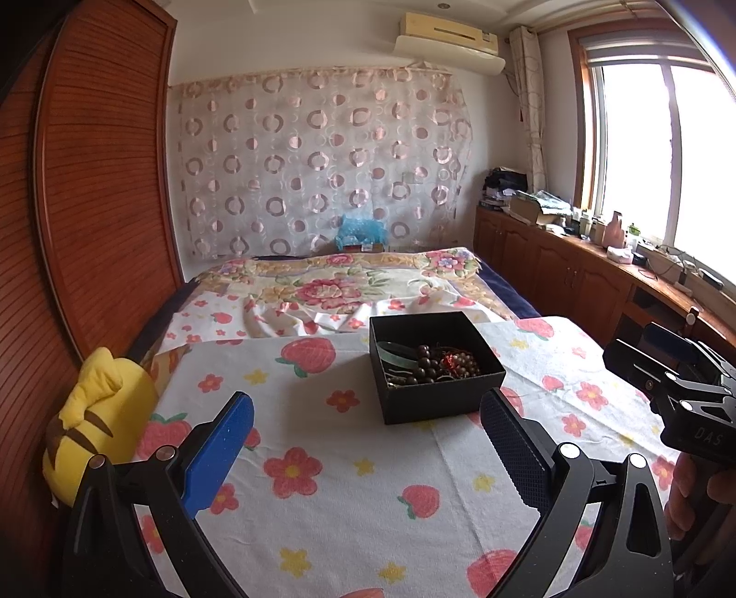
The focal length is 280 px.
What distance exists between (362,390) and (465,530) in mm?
195

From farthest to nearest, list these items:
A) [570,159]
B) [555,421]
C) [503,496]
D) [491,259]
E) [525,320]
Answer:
[491,259]
[570,159]
[525,320]
[555,421]
[503,496]

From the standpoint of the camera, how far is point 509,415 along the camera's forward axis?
82mm

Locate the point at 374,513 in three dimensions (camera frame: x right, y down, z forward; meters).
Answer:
(0.005, 0.167, 0.193)

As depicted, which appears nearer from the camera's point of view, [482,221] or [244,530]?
[244,530]

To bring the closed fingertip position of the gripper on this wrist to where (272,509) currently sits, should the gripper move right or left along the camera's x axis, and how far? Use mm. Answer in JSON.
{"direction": "left", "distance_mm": 81}

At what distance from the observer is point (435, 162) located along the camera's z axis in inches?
75.04

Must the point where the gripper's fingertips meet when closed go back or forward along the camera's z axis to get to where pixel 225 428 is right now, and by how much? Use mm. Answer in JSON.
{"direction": "back", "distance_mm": 48}

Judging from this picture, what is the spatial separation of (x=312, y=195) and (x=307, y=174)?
164 mm

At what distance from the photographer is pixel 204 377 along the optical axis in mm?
329

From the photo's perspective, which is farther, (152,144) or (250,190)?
(250,190)

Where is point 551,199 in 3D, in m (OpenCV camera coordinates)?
(1.237, -0.763, 1.497)

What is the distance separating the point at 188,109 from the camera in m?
1.382

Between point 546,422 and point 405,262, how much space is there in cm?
124.5

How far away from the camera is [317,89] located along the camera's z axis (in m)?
1.532

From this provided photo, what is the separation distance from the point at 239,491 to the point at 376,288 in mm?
1054

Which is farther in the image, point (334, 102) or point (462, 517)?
point (334, 102)

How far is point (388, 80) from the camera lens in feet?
5.127

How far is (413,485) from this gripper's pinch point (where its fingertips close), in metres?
0.152

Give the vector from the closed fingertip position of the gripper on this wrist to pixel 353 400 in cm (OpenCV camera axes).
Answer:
(-1.5, 6.4, 17.8)

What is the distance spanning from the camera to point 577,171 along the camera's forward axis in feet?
4.569

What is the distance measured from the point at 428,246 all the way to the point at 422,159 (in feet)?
2.316

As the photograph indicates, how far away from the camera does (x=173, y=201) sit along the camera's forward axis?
1704mm

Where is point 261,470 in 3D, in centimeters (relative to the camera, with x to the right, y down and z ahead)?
(-10.0, 14.9, 22.4)

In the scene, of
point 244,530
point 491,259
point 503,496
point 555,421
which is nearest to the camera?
point 244,530

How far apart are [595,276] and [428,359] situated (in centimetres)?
136.2

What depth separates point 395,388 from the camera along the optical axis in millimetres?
250
